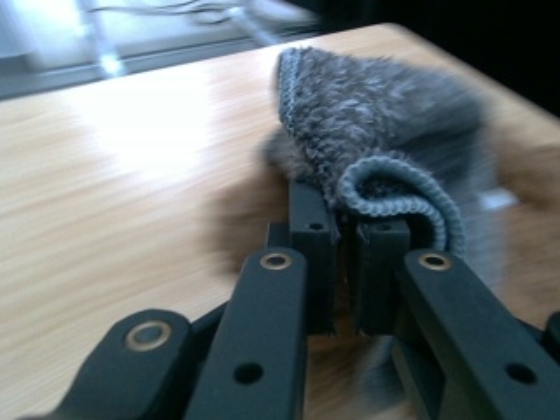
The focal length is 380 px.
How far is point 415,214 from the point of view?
0.308 feet

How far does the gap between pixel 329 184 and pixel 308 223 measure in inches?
0.54

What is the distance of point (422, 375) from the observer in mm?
69

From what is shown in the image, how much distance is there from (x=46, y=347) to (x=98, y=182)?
149 mm

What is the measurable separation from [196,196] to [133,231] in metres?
0.061

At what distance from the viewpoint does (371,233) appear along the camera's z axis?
8.2cm

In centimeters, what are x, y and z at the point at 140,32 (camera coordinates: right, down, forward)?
(-62.0, -79.7, 175.0)

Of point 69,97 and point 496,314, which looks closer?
point 496,314

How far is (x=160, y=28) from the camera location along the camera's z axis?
177.9cm

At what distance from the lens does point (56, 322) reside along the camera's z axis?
0.262 meters

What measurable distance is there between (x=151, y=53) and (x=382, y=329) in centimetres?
191.0

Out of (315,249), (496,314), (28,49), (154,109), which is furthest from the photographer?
(28,49)

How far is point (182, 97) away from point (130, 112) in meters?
0.062

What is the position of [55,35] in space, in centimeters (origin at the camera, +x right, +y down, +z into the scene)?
(-91.7, -71.4, 162.4)

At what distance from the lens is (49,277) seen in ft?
0.932

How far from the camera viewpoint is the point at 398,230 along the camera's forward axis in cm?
8.3

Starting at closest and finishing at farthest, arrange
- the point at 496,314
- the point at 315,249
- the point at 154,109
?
the point at 496,314, the point at 315,249, the point at 154,109

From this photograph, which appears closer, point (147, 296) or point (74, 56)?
point (147, 296)

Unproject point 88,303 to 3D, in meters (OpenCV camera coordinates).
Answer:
(-0.131, 0.065, 0.272)

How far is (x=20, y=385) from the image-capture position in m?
0.235

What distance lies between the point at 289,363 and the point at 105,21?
2014 mm

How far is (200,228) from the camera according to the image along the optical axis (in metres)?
0.323
